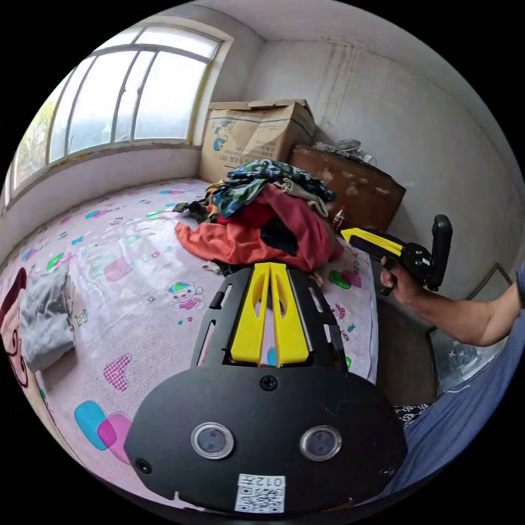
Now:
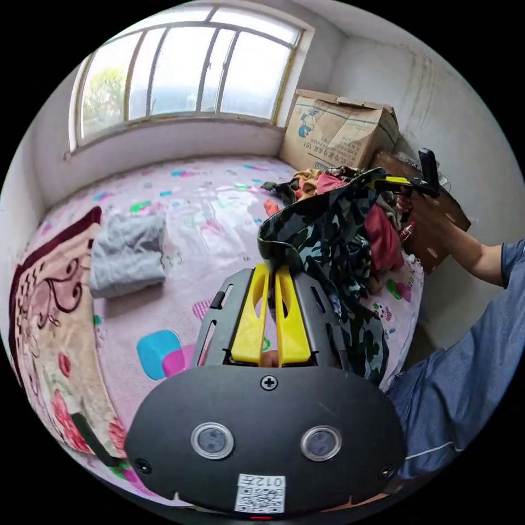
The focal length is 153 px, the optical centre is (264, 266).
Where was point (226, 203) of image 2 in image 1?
[135, 237]
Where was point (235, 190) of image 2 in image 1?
[146, 220]
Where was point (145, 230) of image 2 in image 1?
[50, 290]
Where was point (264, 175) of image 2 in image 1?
[180, 197]
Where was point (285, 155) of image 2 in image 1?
[203, 172]
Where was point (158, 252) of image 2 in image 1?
[64, 313]
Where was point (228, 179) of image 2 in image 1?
[141, 209]
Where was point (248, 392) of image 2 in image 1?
on the gripper
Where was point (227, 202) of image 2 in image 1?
[136, 235]
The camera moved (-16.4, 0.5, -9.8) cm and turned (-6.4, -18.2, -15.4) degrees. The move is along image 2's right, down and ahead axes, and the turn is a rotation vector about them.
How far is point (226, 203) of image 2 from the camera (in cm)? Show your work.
Same point in image 1: (135, 237)
Lens distortion: too large to triangulate
Depth ≈ 88.1 cm
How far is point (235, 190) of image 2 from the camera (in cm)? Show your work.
Same point in image 1: (146, 220)
Lens distortion: too large to triangulate
Depth ≈ 101.7 cm
